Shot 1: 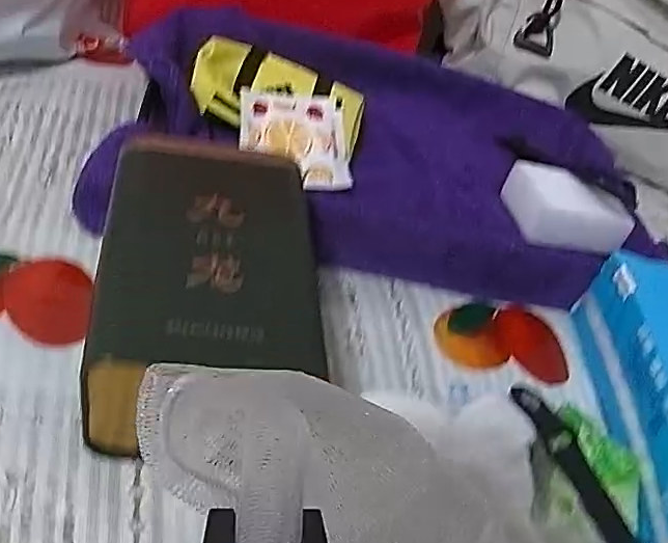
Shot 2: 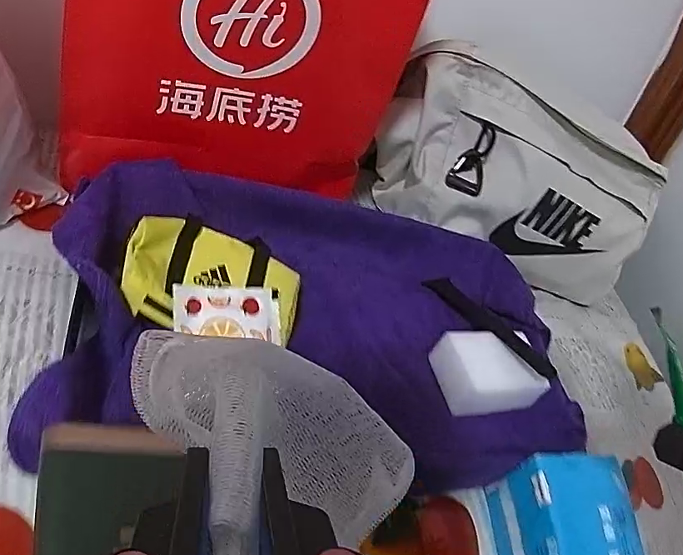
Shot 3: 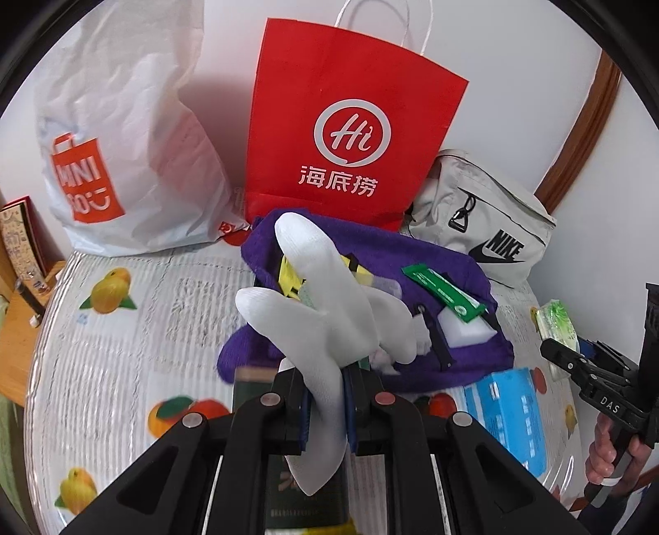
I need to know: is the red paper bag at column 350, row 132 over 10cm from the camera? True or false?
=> true
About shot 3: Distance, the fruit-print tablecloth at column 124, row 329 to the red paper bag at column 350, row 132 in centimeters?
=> 32cm
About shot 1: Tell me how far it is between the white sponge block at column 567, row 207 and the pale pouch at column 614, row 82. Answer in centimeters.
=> 18cm
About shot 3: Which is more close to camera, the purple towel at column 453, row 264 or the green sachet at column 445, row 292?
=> the green sachet
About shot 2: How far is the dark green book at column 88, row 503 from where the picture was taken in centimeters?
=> 15cm
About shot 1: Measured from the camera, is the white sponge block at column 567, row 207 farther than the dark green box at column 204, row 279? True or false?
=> true
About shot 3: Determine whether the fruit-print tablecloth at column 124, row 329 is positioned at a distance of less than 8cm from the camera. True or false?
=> false
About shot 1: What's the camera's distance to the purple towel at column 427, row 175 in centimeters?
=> 41cm
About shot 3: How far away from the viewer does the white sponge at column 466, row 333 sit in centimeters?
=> 27cm
